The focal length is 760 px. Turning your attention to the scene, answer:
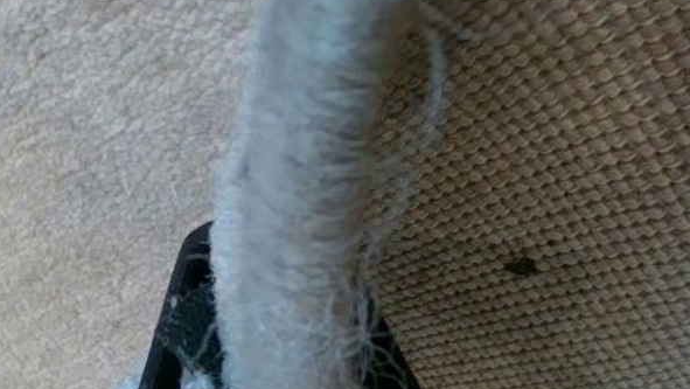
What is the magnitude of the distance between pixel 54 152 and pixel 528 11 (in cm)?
15.3

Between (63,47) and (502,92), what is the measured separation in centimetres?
12.6

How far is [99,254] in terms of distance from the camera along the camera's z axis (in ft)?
0.885

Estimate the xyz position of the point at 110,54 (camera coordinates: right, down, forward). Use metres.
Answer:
(-0.068, -0.041, 0.220)

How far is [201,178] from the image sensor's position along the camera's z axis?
0.247 metres

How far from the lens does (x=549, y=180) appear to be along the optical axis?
0.183 metres

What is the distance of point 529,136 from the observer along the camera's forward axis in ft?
0.578

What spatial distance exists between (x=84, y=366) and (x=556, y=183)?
0.216m

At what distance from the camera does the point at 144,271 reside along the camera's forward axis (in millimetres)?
274

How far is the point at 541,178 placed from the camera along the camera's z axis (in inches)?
7.17

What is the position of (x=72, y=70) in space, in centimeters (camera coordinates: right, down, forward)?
(-8.1, -3.8, 22.3)

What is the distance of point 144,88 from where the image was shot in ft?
0.745

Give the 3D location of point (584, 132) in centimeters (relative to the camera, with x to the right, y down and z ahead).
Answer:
(5.0, -1.3, 17.8)

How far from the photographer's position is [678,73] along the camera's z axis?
0.569 ft

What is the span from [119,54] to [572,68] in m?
0.122

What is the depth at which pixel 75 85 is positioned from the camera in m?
0.227
